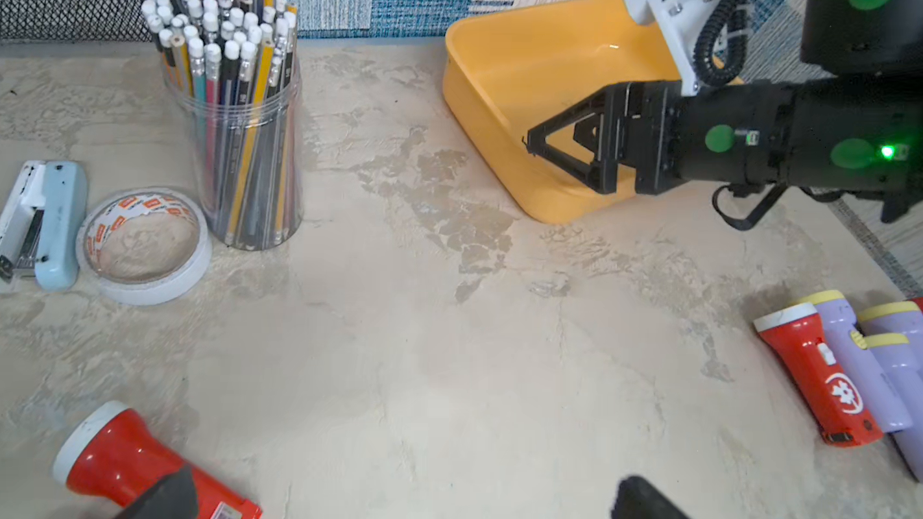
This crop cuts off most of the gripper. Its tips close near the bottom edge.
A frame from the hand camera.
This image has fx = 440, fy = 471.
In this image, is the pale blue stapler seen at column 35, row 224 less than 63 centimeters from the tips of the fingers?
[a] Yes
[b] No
a
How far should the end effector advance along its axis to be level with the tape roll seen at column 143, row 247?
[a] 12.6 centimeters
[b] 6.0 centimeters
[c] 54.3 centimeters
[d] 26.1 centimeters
d
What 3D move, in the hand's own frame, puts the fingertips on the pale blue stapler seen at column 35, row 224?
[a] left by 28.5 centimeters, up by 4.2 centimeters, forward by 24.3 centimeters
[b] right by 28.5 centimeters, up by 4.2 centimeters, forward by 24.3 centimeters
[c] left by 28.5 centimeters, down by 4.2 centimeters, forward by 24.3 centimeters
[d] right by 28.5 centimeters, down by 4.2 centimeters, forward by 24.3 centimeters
c
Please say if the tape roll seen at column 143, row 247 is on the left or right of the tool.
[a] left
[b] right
a
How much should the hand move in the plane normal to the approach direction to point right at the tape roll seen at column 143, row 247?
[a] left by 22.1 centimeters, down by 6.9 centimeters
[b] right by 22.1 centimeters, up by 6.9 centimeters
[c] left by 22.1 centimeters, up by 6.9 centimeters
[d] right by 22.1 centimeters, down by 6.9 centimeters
a
